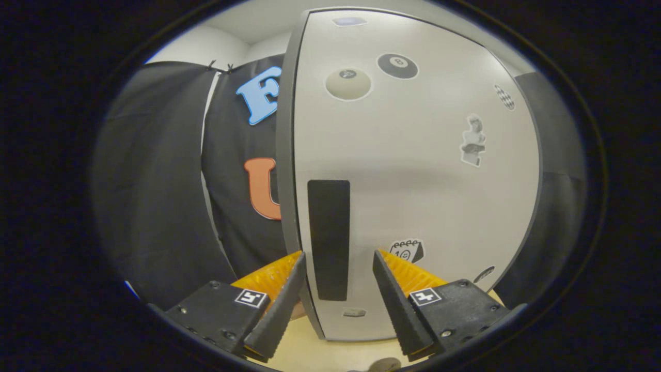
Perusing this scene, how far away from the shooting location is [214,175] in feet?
2.134

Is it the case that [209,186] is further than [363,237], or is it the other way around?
[209,186]

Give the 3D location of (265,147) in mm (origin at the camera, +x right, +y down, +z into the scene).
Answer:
(-302, -200, 651)

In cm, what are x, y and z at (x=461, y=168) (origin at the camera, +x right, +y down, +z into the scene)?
(12.9, -2.3, 13.2)

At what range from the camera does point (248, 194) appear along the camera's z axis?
2.156ft

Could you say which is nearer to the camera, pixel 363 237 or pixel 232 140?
pixel 363 237

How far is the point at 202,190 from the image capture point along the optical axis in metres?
0.627

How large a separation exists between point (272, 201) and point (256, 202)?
79 millimetres

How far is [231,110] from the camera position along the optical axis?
647mm

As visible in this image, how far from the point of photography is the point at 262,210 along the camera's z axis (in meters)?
0.652

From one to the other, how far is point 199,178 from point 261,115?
1.522 ft

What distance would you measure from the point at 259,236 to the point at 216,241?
0.972 ft

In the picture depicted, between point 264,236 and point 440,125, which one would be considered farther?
point 264,236

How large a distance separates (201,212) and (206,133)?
1.543ft

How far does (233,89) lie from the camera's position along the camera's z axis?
640 mm

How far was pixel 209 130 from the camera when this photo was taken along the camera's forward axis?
63.2 cm

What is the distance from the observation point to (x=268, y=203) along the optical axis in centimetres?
64.8

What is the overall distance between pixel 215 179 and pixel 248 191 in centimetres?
21.7

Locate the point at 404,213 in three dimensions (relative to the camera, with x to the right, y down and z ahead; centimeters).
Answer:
(6.4, 2.7, 14.4)

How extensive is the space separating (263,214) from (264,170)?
0.696 feet

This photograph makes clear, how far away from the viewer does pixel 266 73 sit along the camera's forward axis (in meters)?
0.630
